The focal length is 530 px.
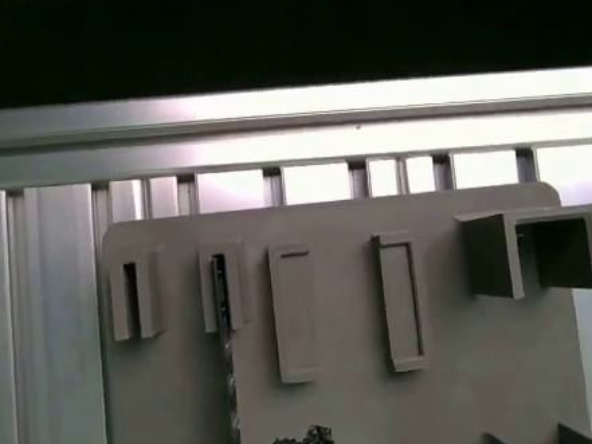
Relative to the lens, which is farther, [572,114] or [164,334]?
[572,114]

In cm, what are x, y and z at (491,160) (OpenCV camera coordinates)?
(9.0, -2.9, 25.4)

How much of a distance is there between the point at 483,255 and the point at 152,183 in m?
0.147

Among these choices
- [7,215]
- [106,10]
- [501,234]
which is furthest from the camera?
[106,10]

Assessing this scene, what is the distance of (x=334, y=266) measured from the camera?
0.237m

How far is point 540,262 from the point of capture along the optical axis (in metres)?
0.243

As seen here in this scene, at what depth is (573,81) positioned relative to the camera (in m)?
0.260

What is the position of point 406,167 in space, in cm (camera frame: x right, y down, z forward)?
(5.0, -2.5, 25.0)

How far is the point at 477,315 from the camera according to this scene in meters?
0.241

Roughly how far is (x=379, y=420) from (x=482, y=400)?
47 mm

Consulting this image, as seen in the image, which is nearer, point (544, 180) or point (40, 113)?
point (40, 113)

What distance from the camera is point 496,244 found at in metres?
0.215

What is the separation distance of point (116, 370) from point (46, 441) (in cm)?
4.5

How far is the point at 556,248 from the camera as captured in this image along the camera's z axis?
23.1cm

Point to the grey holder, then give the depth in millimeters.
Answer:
(432, 424), 236 millimeters

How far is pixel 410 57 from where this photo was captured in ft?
3.510

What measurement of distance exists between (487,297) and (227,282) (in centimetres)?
11.7

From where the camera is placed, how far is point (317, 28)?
1.053 m
